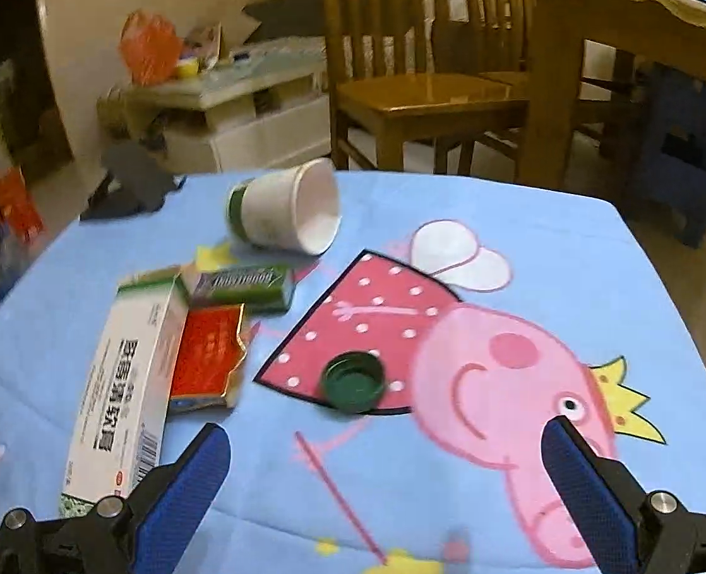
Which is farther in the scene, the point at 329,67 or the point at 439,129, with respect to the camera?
the point at 329,67

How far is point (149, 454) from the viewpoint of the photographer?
15.0cm

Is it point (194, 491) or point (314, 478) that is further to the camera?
point (314, 478)

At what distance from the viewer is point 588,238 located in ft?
0.927

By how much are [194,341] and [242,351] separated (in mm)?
33

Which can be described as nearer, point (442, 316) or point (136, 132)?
point (442, 316)

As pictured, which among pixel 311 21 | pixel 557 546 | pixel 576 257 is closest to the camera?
pixel 557 546

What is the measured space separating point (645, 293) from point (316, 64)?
1.422 m

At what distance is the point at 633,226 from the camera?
1.115 metres

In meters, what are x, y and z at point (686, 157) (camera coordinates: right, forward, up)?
(1.132, 0.911, 0.480)

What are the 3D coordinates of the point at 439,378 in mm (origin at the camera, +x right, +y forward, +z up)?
(45, 194, -47)

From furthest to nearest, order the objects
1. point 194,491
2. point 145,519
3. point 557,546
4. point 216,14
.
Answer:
point 216,14, point 557,546, point 194,491, point 145,519

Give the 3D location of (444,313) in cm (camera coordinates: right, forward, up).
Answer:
(5.5, 22.9, -1.6)

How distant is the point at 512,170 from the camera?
1362mm

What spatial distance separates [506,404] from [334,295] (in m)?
0.126

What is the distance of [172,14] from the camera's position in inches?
97.58

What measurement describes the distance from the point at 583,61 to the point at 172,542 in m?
0.862

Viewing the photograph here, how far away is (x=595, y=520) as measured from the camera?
63 mm

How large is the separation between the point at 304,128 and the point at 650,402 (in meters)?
1.478

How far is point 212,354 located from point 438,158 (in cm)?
125.0

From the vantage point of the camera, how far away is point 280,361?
0.214m

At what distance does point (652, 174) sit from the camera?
0.985m

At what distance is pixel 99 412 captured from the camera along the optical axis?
15.2 cm
